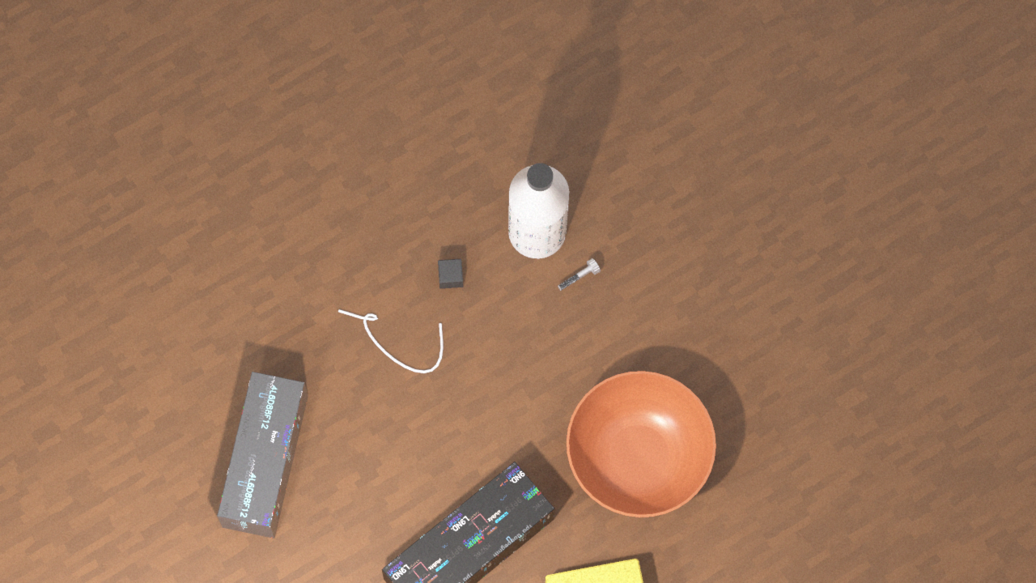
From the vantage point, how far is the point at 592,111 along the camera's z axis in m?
3.572

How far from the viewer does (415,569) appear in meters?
3.348

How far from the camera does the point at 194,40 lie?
3.593 meters

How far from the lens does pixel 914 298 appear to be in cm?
351.1

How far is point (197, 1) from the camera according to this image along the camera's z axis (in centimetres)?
360.7

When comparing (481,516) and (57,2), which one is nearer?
(481,516)

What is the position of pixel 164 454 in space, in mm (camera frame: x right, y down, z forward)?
(-419, 193, 3451)

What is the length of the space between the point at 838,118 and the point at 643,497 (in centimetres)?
53.6

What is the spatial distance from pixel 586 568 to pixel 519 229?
406 millimetres

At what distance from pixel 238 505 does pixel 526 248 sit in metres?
0.465

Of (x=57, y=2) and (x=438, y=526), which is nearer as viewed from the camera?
(x=438, y=526)

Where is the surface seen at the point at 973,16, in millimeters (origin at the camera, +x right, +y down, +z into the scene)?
(564, -341, 3610)

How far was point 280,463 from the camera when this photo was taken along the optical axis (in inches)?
132.90

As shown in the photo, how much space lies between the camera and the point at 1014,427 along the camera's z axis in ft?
11.382

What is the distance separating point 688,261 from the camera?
3521 millimetres

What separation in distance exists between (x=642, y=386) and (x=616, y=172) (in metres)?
0.281

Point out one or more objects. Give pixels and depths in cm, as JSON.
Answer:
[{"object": "bottle", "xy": [538, 210], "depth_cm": 336.2}, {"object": "block", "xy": [450, 274], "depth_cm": 348.5}]
